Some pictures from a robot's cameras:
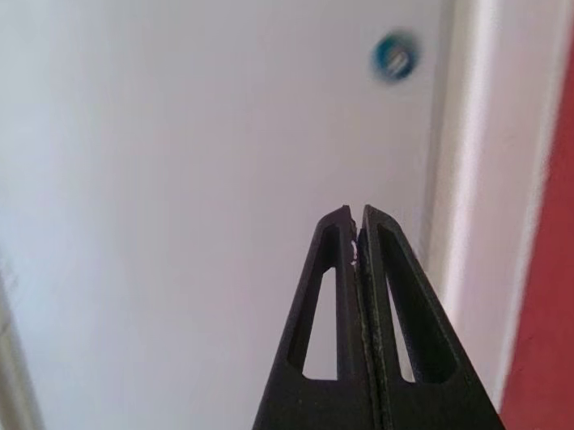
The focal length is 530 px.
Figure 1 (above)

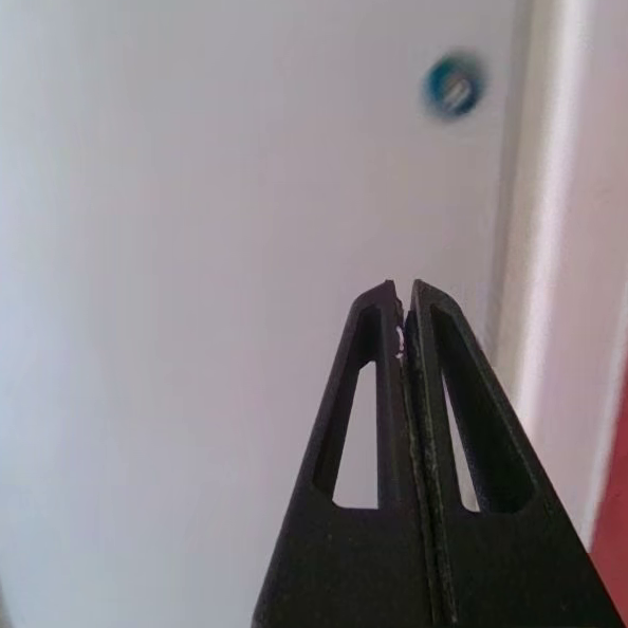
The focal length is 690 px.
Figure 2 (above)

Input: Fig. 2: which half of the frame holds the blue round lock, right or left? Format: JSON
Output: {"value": "right"}
